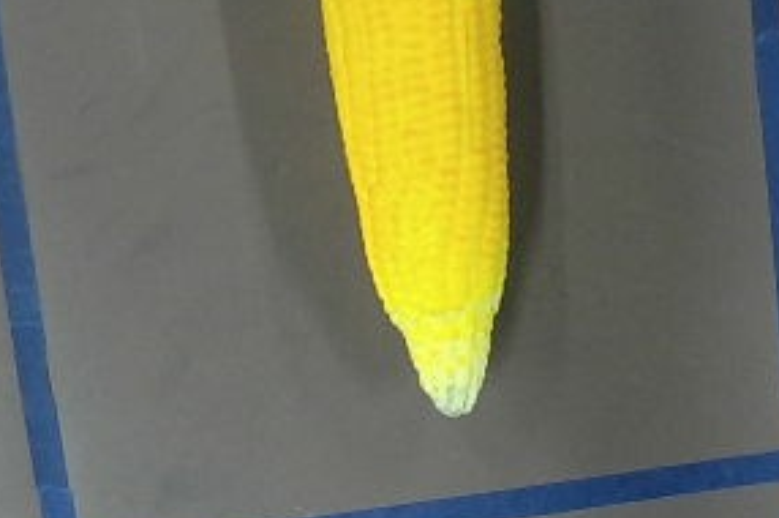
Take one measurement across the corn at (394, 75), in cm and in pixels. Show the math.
Actual span ≈ 4.7 cm
Opposite edges: (333, 81), (501, 66)
Span in the image = √((501 − 333)² + (81 − 66)²) = 169 px
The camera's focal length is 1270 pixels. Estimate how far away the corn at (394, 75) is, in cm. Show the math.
Depth = focal length × actual span ÷ span in the image = 1270 × 4.7 ÷ 169 = 35.3 cm
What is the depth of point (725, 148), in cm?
39.4
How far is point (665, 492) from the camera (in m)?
0.404
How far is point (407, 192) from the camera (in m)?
0.346
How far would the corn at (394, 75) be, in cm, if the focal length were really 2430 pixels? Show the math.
Depth = focal length × actual span ÷ span in the image = 2430 × 4.7 ÷ 169 = 67.6 cm
